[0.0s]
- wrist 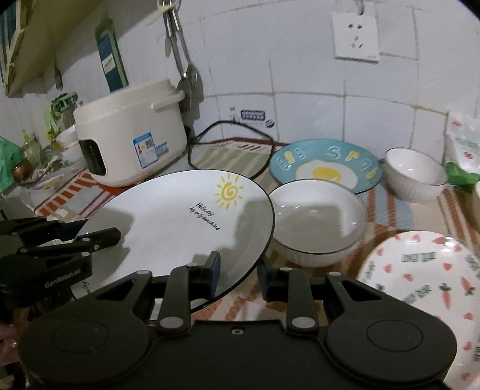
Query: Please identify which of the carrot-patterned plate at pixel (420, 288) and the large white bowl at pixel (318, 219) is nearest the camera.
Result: carrot-patterned plate
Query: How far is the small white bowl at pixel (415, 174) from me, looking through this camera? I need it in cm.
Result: 29.3
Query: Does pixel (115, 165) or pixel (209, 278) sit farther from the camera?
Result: pixel (115, 165)
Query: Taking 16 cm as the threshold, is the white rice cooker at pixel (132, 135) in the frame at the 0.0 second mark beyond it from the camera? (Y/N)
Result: Y.
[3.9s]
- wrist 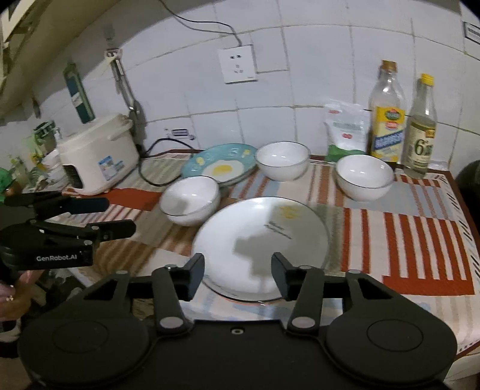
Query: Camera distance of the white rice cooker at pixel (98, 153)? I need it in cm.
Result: 54.7
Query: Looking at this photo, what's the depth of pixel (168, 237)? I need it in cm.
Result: 42.3
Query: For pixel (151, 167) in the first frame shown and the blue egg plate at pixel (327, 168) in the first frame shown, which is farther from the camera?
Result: pixel (151, 167) in the first frame shown
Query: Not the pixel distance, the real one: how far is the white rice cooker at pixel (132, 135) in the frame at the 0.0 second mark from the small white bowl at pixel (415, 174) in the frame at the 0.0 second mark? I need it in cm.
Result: 53.2
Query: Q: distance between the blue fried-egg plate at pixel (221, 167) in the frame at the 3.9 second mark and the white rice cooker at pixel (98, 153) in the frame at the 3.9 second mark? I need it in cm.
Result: 36.8
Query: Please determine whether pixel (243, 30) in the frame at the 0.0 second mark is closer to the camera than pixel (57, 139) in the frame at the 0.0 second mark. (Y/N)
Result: Y.
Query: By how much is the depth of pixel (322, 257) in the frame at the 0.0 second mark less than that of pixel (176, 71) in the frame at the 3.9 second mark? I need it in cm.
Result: 33.4
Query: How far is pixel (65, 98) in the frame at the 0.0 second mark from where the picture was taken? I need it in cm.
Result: 71.2
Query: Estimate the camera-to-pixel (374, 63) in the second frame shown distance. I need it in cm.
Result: 34.0
